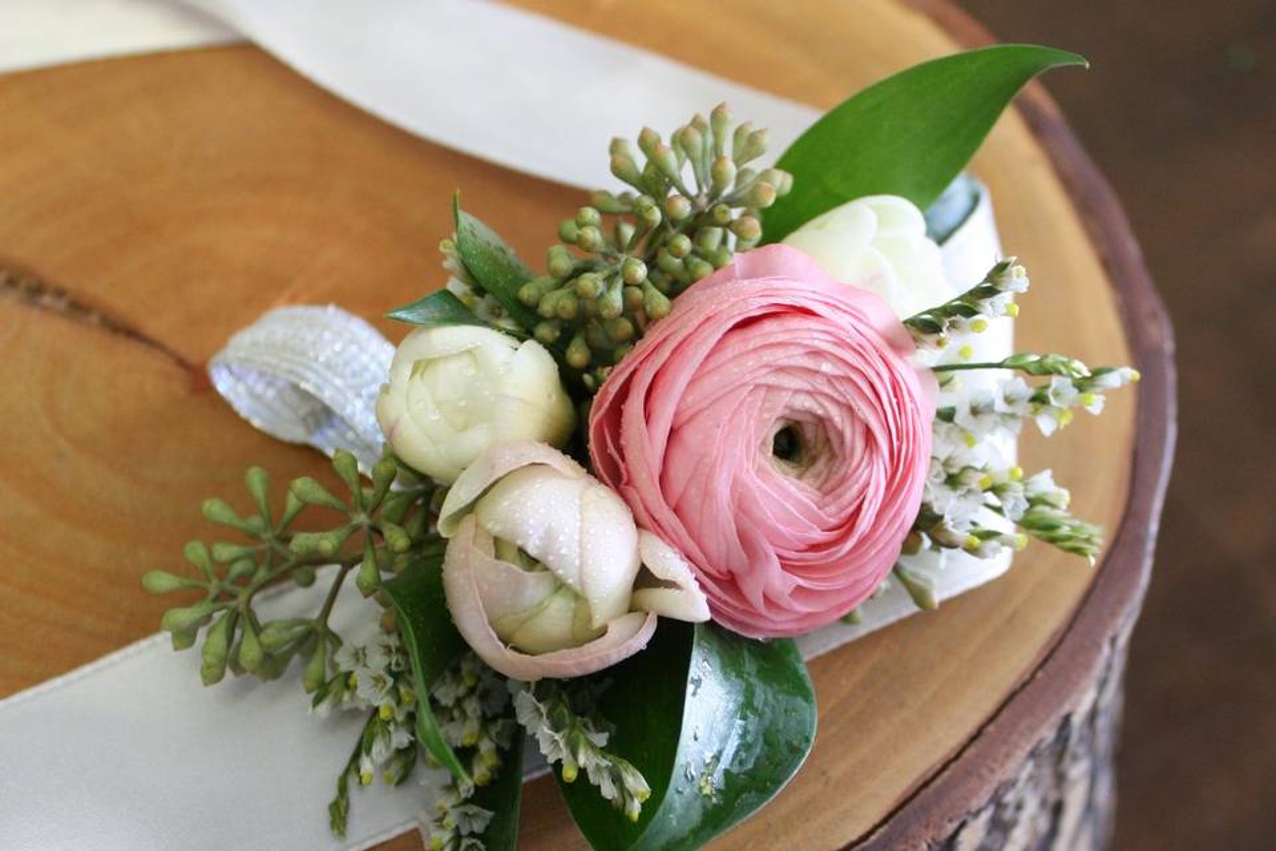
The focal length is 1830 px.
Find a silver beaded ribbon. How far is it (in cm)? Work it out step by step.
Pixel: (309, 378)
Opposite edges: (222, 349), (375, 403)
Size in pixels = √((375 − 222)² + (403 − 349)²) = 162 px
Real size ≈ 2.4 cm
Distance from the camera = focal length × real size ÷ size in pixels = 1830 × 2.4 ÷ 162 = 27.1 cm
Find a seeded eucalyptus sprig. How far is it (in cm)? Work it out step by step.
Pixel: (297, 560)
Opposite edges: (174, 648), (424, 480)
Size in pixels = √((424 − 174)² + (648 − 480)²) = 301 px
Real size ≈ 4.0 cm
Distance from the camera = focal length × real size ÷ size in pixels = 1830 × 4.0 ÷ 301 = 24.3 cm
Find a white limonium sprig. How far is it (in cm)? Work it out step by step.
Pixel: (996, 426)
Opposite edges: (929, 607), (1014, 261)
Size in pixels = √((1014 − 929)² + (607 − 261)²) = 356 px
Real size ≈ 4.7 cm
Distance from the camera = focal length × real size ÷ size in pixels = 1830 × 4.7 ÷ 356 = 24.2 cm
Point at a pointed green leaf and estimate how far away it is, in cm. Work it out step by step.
Pixel: (905, 132)
Opposite edges: (764, 212), (1067, 52)
Size in pixels = √((1067 − 764)² + (212 − 52)²) = 343 px
Real size ≈ 5.1 cm
Distance from the camera = focal length × real size ÷ size in pixels = 1830 × 5.1 ÷ 343 = 27.2 cm
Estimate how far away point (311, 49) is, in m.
0.326
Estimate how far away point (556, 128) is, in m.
0.323
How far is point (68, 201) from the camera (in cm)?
31.0
